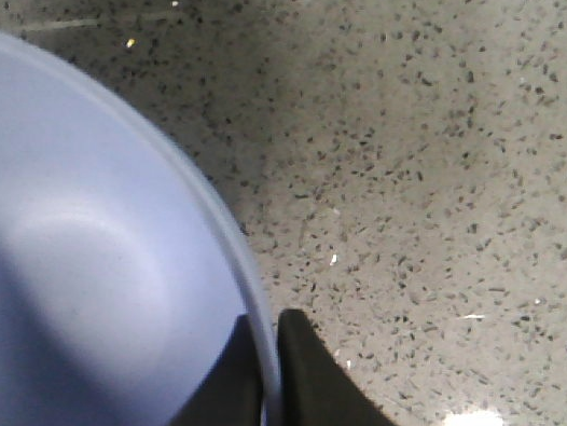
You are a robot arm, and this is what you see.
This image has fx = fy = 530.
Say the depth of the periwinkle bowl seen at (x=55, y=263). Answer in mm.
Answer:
I'd estimate 144 mm.
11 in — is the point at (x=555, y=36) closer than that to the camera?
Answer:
yes
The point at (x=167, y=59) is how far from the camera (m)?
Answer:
0.171 m.
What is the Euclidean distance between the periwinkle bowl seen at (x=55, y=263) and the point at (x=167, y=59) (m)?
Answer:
Estimated: 0.073 m.
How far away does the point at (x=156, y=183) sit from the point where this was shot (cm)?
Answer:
That's 12.4 cm.
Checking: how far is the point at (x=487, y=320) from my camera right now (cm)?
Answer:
16.7 cm, roughly.
